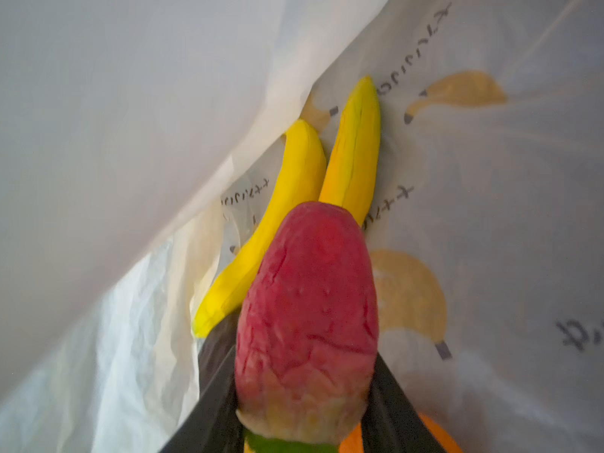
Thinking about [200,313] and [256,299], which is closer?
[256,299]

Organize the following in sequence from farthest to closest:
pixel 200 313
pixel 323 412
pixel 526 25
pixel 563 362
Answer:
pixel 200 313, pixel 526 25, pixel 563 362, pixel 323 412

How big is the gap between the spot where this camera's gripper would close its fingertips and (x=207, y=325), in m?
0.110

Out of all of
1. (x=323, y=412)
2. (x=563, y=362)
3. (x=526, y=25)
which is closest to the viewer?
(x=323, y=412)

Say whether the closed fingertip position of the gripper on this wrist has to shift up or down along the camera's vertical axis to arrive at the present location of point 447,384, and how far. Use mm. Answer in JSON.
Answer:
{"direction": "down", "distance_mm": 22}

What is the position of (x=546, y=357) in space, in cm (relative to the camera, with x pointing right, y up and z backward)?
(9.8, -4.9, -10.2)

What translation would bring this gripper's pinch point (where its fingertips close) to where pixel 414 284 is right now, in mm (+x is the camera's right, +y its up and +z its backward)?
(60, 19, -42)

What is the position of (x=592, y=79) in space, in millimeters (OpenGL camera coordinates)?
(121, 57, -103)

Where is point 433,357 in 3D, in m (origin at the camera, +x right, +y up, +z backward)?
(0.066, -0.061, -0.128)

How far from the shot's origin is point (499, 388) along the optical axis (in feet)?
0.362

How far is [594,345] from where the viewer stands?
94mm

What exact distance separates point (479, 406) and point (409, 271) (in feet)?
0.200

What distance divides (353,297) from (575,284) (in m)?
0.094

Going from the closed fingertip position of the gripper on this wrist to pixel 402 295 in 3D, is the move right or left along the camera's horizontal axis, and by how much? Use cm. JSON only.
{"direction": "right", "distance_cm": 5.4}

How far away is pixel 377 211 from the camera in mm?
159

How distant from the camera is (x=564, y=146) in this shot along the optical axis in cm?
10.6

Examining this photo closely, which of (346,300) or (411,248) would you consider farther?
(411,248)

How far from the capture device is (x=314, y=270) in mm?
79

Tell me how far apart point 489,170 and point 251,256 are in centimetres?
14.0

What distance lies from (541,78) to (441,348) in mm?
127

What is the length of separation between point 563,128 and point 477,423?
0.411 feet

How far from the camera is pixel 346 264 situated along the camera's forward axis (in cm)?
8.2

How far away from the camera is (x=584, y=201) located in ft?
0.330

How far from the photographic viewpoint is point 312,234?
0.274ft

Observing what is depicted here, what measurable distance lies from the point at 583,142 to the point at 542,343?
7.9cm

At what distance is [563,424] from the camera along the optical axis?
0.319 feet

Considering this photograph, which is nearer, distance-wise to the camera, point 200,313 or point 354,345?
point 354,345
